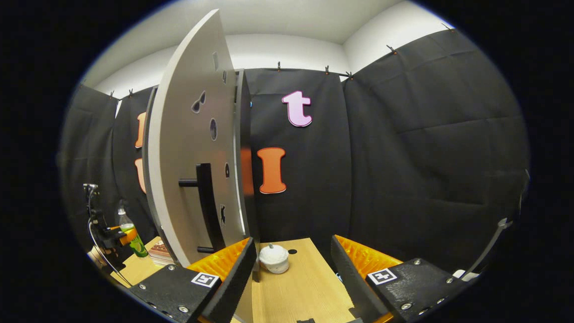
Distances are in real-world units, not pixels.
Q1. Could you work out the distance between the point at (345, 87) and the point at (279, 149)? No need to be exact.
A1. 74 centimetres.

Q2. Could you work out the distance between the point at (356, 213) and the point at (287, 133)? No need to be exact.
A2. 73 centimetres.

Q3. Could you work out the distance between the point at (395, 82) and the point at (279, 137)? No need to be exact.
A3. 77 centimetres.

